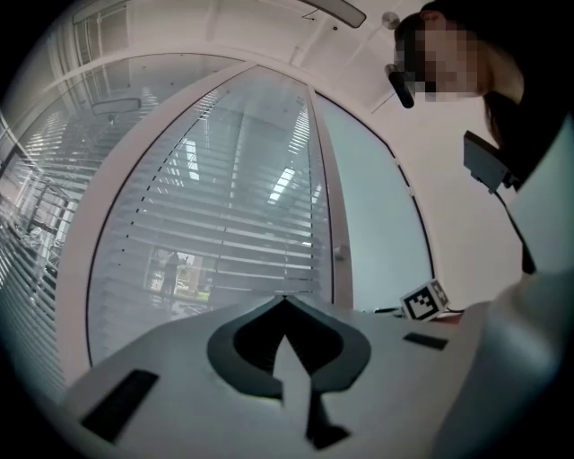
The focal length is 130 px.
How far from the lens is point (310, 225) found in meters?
0.270

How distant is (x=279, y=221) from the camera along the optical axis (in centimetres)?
24.6

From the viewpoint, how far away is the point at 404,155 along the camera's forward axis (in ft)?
3.670

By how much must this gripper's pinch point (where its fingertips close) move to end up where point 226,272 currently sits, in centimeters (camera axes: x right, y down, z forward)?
(-9.6, 1.2, 7.4)

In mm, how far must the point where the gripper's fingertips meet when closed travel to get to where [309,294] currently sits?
135

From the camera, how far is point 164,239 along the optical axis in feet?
0.515

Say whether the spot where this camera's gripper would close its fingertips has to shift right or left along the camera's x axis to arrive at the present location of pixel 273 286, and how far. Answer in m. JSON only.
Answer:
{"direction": "left", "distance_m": 0.030}

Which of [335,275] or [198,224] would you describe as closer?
[198,224]

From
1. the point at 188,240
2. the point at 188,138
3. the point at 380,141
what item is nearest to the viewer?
the point at 188,240

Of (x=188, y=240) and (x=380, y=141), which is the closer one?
(x=188, y=240)

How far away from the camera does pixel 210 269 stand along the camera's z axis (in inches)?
6.91

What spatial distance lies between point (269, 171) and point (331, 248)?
0.206 meters

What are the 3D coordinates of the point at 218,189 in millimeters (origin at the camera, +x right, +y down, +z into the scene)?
(-119, -69, 217)

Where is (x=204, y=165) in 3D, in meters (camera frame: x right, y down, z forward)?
(-0.155, -0.119, 0.218)

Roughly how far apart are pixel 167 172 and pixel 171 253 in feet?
0.471

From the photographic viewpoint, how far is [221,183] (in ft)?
0.731

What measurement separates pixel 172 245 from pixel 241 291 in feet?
0.402

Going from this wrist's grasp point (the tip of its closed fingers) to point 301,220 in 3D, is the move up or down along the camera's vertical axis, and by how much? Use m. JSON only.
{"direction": "up", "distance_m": 0.069}

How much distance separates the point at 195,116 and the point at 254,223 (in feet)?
1.036

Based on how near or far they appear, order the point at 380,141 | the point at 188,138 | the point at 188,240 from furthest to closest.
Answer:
the point at 380,141
the point at 188,138
the point at 188,240

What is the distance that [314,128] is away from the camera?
42.1 centimetres

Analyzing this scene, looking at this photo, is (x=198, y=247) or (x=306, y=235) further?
(x=306, y=235)

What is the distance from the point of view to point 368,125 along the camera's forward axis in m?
0.917

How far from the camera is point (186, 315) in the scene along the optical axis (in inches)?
5.59

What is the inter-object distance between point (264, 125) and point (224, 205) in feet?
0.921

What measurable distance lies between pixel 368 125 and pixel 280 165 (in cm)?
123.6

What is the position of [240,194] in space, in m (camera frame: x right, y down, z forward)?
(-0.082, -0.063, 0.232)
